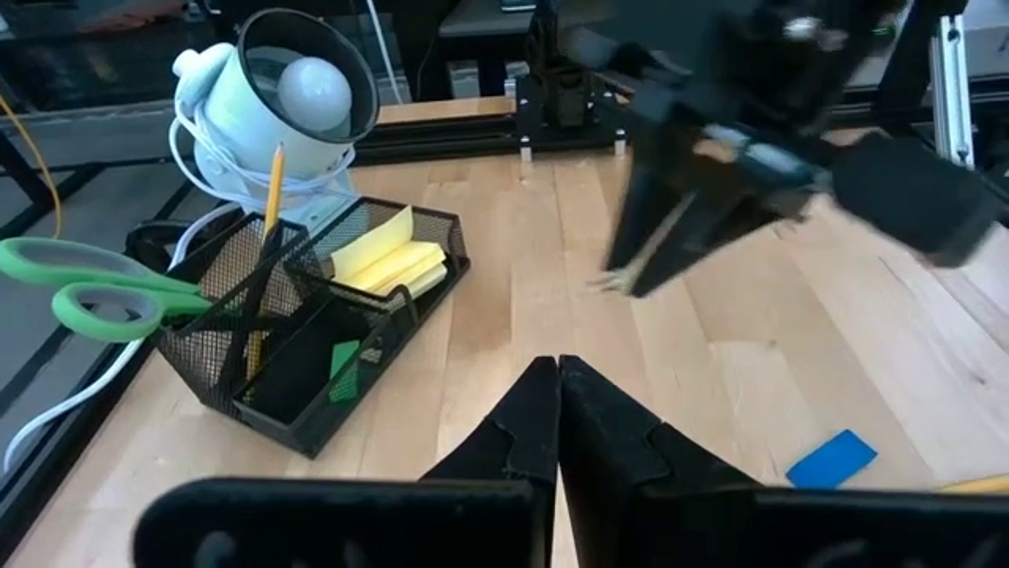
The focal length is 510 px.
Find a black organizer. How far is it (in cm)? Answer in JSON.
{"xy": [300, 396], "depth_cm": 34.4}
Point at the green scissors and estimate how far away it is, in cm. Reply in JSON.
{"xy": [103, 278], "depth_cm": 25.6}
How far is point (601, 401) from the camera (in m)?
0.081
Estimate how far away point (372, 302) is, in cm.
36.8
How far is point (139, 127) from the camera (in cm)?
284.1
